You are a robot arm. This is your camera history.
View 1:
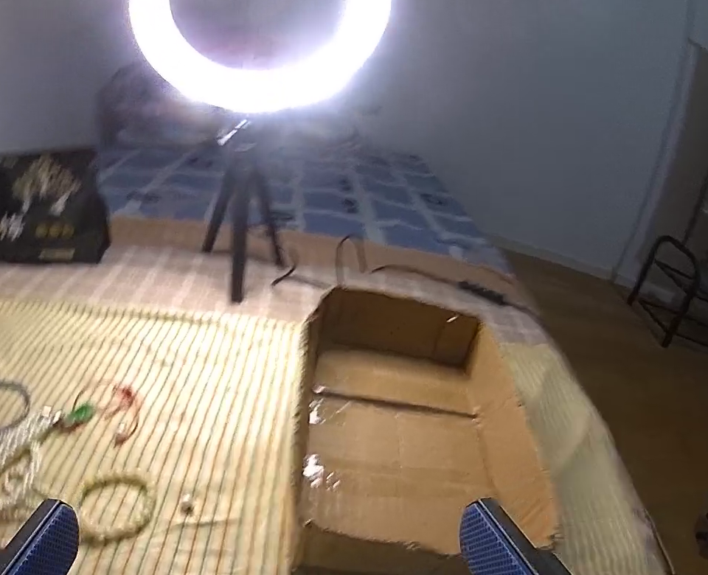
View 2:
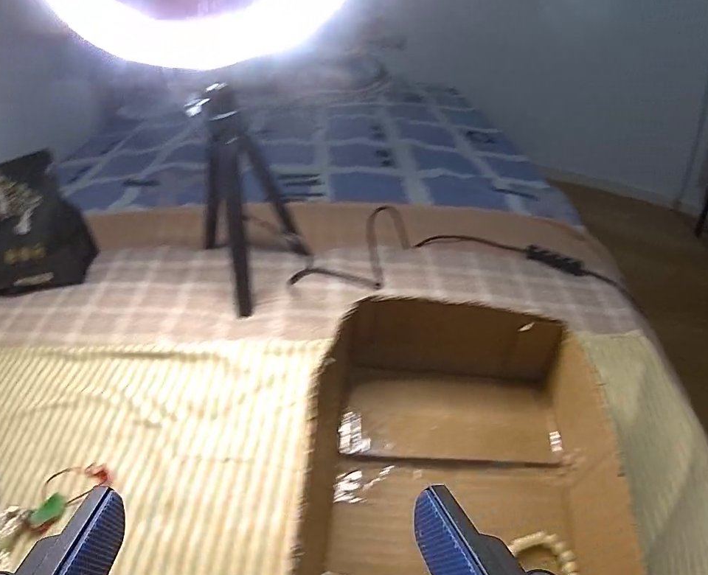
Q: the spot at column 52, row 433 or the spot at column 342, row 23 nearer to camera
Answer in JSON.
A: {"value": "spot at column 52, row 433"}
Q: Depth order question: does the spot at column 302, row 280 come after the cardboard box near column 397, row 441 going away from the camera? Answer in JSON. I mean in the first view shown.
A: {"value": true}
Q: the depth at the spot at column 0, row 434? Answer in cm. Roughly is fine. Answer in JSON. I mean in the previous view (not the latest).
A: {"value_cm": 26}
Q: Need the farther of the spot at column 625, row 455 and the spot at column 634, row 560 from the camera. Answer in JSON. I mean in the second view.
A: {"value": "spot at column 625, row 455"}
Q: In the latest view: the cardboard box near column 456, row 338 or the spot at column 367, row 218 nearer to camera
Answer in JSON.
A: {"value": "cardboard box near column 456, row 338"}
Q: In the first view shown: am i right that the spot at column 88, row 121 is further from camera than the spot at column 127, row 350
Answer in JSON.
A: {"value": true}
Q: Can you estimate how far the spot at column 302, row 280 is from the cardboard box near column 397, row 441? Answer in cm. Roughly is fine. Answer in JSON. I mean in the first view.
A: {"value_cm": 28}
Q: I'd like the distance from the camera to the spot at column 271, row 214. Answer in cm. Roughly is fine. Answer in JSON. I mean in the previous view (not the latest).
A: {"value_cm": 56}
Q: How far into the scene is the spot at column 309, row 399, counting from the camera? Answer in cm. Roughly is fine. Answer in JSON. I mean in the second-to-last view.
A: {"value_cm": 35}
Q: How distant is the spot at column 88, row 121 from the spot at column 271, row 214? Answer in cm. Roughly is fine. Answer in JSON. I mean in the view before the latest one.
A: {"value_cm": 86}
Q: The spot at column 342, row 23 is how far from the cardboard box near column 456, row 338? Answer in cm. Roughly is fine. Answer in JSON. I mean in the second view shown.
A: {"value_cm": 90}
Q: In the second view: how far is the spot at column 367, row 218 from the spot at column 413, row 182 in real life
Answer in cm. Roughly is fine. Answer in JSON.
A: {"value_cm": 18}
